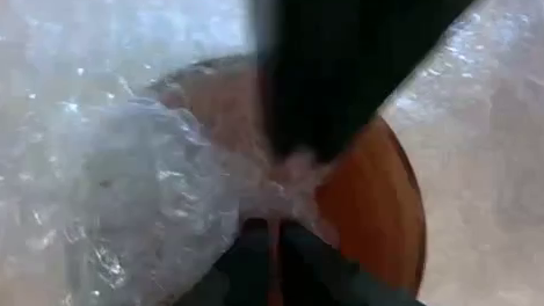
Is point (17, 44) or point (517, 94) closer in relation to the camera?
point (17, 44)

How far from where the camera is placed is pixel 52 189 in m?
0.14

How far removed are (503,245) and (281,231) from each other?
15.2 centimetres

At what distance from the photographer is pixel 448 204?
0.19 metres

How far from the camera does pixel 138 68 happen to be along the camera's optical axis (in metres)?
0.16

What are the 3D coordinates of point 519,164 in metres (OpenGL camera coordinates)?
(0.128, -0.006, -0.202)

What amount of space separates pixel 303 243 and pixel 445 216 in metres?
0.13

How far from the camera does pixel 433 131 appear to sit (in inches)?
7.72

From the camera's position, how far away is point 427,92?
0.655ft

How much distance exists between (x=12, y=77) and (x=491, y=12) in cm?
24.0

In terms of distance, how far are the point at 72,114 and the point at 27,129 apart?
2.0 centimetres

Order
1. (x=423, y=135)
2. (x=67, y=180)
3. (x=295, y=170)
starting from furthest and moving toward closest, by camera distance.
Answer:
(x=423, y=135)
(x=67, y=180)
(x=295, y=170)

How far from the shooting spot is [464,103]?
202mm

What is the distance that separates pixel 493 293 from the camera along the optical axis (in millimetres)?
188

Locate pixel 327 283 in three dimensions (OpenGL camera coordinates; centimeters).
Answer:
(1.0, -2.4, -6.8)

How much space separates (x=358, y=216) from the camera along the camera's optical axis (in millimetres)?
108

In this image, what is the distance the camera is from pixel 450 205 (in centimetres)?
19.1

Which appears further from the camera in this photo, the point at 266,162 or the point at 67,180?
the point at 67,180

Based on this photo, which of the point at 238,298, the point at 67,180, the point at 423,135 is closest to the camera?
the point at 238,298

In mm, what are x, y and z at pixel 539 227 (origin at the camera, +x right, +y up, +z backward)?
(137, -39, -198)

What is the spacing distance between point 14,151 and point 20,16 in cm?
5.8

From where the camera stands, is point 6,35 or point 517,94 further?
point 517,94

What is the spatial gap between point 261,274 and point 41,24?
15.2 cm
